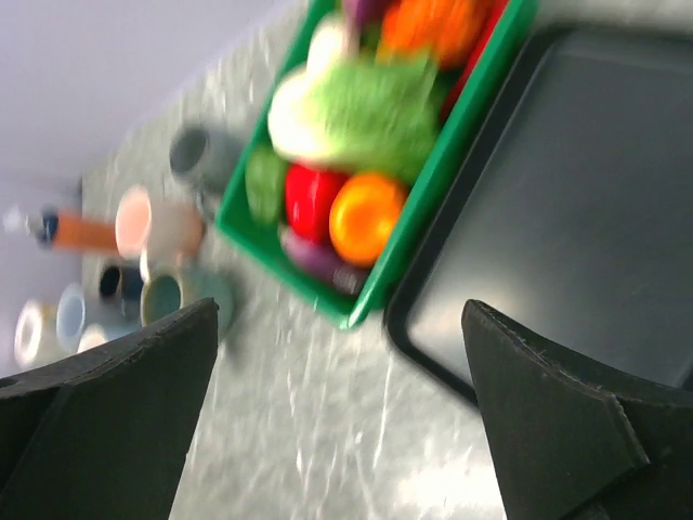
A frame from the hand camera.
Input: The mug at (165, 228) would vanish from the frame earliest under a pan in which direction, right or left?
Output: Right.
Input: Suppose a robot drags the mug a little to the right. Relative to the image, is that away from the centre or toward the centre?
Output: Toward the centre.
